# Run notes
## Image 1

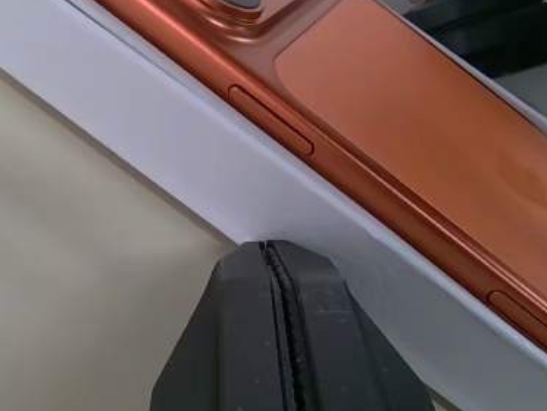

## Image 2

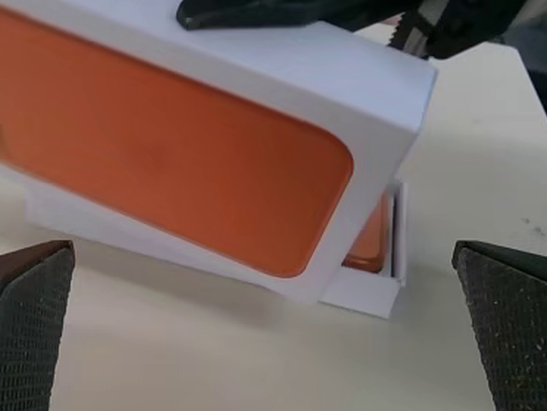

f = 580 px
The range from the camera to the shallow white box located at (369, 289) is 24.6 cm.
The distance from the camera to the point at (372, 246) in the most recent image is 25.7 cm.
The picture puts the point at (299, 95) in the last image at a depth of 13.9 cm.
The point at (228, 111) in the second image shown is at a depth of 15.0 cm.
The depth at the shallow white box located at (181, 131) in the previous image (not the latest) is 9.1 cm.
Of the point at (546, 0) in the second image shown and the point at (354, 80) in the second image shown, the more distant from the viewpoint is the point at (546, 0) in the second image shown.
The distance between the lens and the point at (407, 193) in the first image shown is 9.1 cm.
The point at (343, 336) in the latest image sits 23.9 cm from the camera.
